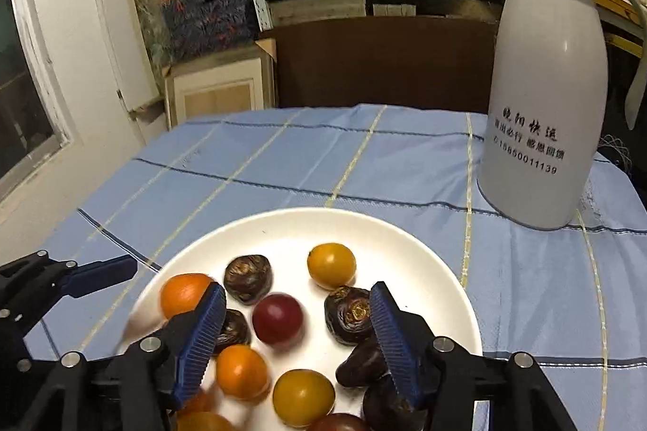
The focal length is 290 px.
Query: I'm curious how wide the dark chestnut-like fruit at (248, 278) is. [centimetres] Tell me briefly.
Result: About 4cm, judging by the image.
Query: What's farther from the viewpoint: the white thermos jug or the orange at (240, 368)? Answer in a sentence.
Result: I think the white thermos jug.
Query: Estimate the camera's range to the dark chestnut-like fruit at (248, 278). [centimetres] Tell me briefly.
Result: Roughly 22cm from the viewpoint.
